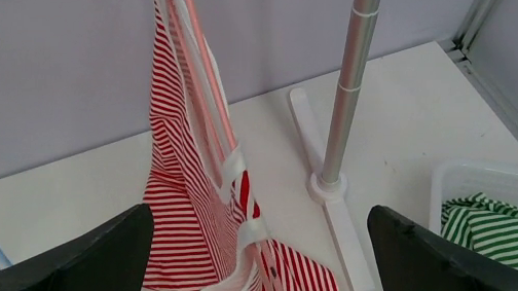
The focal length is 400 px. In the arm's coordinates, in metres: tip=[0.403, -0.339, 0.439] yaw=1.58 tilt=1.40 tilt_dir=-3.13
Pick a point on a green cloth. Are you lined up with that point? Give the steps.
Green cloth: pixel (511, 235)
Going straight down, the gripper lands at: (263, 277)
Error right in the image: about 0.299 m
Error up in the image: about 0.116 m
Image right, in the arm's axes = (cos(yaw), sin(yaw)) = (cos(1.58), sin(1.58)) = (-0.009, 1.000)
Image up, in the arm's axes = (-sin(yaw), cos(yaw)) = (-1.000, -0.009)
Move = error right * image right + error up * image up = 0.299 * (-0.009, 1.000) + 0.116 * (-1.000, -0.009) = (-0.119, 0.298) m
New position = tip + move = (0.403, -0.339) + (-0.119, 0.298) = (0.284, -0.041) m
Length of the move = sqrt((-0.119)^2 + 0.298^2) = 0.321 m
Lined up (within 0.02 m)? 0.321 >= 0.02, so no
